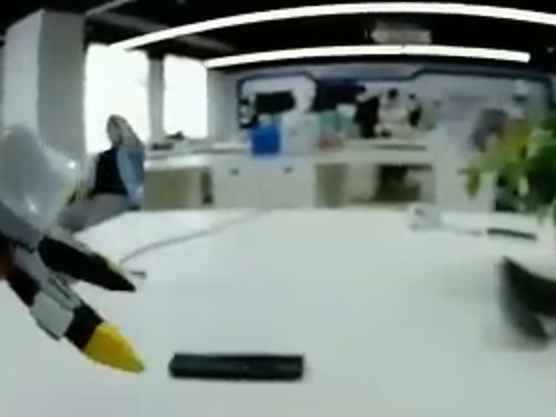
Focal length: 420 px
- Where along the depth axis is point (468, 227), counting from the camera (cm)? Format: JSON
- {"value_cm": 92.7}
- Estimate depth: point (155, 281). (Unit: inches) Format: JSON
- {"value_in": 29.0}
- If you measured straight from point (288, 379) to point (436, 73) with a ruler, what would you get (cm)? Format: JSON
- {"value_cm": 451.0}
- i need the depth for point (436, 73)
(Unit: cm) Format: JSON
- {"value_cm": 425.7}
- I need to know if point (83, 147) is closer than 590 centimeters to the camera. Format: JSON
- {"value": true}
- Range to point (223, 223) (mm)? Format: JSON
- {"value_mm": 1124}
